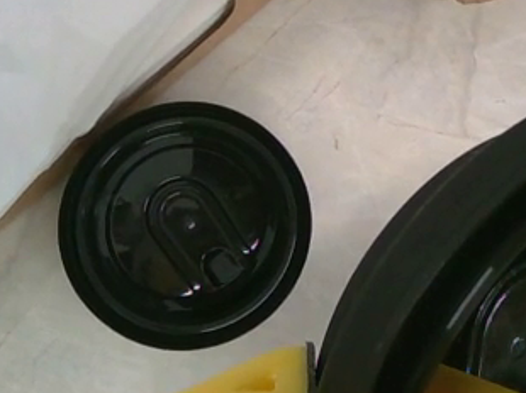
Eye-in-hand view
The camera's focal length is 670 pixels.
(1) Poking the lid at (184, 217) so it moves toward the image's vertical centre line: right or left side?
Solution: left
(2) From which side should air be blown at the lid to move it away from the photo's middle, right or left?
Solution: right
